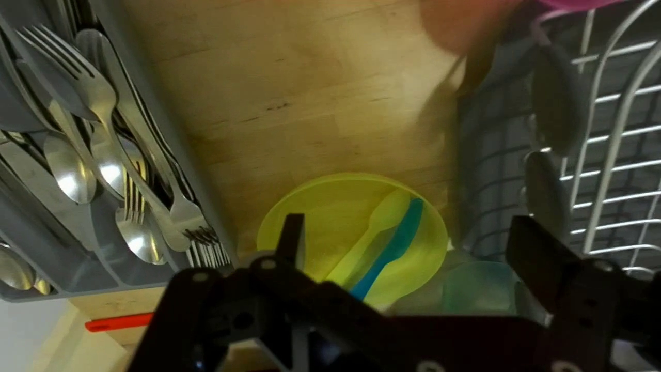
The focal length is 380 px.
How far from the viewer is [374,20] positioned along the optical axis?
0.26 meters

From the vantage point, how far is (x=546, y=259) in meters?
0.13

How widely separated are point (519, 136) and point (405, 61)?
0.341ft

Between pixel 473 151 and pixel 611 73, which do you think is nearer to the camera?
pixel 611 73

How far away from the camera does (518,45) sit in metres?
0.24

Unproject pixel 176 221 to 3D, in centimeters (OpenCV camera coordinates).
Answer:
(-13.1, 2.9, 31.7)

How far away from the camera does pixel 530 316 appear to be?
279 millimetres

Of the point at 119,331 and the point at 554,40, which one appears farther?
the point at 119,331

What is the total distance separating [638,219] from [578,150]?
0.702 feet

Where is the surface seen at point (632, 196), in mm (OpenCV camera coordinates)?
(233, 7, 295)

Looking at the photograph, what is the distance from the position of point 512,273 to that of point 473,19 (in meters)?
0.22

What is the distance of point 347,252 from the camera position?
39.9 cm

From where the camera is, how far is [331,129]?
0.31 m

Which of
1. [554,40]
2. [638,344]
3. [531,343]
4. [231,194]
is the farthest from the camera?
[231,194]

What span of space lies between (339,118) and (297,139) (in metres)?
0.04

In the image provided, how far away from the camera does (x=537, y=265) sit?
0.14 metres

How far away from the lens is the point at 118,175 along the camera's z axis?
30.7 centimetres
